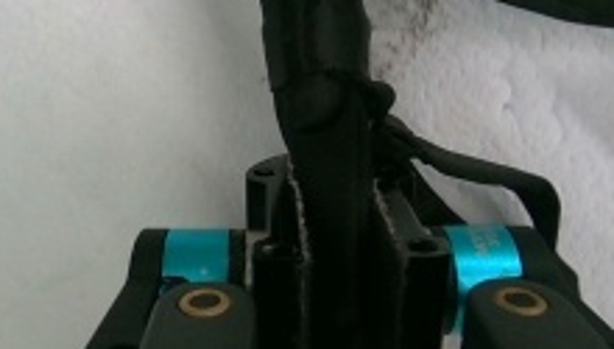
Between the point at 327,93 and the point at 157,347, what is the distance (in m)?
0.040

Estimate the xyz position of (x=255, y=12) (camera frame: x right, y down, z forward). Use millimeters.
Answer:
(-11, -33, 123)

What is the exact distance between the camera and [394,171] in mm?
95

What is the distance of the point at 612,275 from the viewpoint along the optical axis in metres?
0.122

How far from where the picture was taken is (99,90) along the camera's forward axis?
0.120 metres

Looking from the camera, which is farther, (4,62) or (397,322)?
(4,62)

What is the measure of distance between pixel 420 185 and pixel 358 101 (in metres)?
0.022

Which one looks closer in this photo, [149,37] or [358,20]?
[358,20]

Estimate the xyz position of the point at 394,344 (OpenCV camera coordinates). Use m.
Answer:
(0.011, 0.021, 0.077)

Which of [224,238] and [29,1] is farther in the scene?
[29,1]

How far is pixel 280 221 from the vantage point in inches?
3.33

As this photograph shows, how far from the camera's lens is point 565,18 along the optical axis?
0.117m

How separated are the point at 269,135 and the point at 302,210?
38 mm

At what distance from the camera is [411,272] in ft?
0.240

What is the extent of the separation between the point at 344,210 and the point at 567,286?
30mm

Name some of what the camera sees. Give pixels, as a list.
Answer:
- black bow tie [313,46]

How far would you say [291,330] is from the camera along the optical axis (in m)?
0.075

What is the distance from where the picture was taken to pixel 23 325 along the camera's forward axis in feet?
0.375
